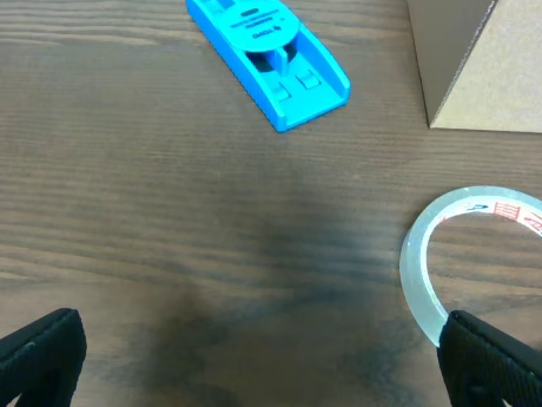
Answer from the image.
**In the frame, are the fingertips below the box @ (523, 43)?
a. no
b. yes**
b. yes

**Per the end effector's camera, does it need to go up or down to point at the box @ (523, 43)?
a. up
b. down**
a. up

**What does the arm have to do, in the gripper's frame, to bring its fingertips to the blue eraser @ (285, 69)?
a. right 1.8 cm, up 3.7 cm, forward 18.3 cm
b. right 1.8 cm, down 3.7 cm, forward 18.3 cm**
a. right 1.8 cm, up 3.7 cm, forward 18.3 cm

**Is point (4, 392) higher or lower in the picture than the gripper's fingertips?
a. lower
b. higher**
a. lower

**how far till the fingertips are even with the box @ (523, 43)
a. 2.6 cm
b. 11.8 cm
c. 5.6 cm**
b. 11.8 cm

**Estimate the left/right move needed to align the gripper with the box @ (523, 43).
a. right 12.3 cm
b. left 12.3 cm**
a. right 12.3 cm

